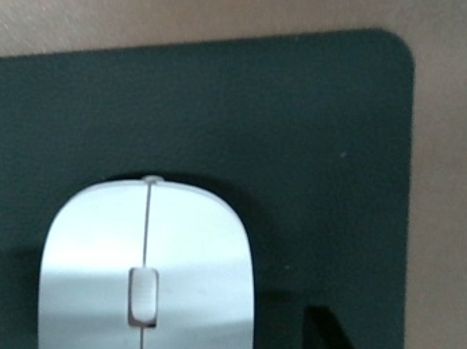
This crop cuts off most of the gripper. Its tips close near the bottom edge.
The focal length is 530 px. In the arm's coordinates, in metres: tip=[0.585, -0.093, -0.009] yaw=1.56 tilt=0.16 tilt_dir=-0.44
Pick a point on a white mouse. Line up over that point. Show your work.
White mouse: at (146, 315)
Where the gripper would land: (149, 335)
Error right in the image ~ 0.003 m
Error up in the image ~ 0.023 m
Image right, in the arm's axes = (cos(yaw), sin(yaw)) = (cos(1.56), sin(1.56)) = (0.011, 1.000)
Image up, in the arm's axes = (-sin(yaw), cos(yaw)) = (-1.000, 0.011)
Move = error right * image right + error up * image up = 0.003 * (0.011, 1.000) + 0.023 * (-1.000, 0.011) = (-0.023, 0.003) m
Goal = tip + move = (0.585, -0.093) + (-0.023, 0.003) = (0.562, -0.090) m
Length of the move = sqrt((-0.023)**2 + 0.003**2) = 0.023 m
Lined up to begin with (within 0.02 m)? 0.023 >= 0.02, so no
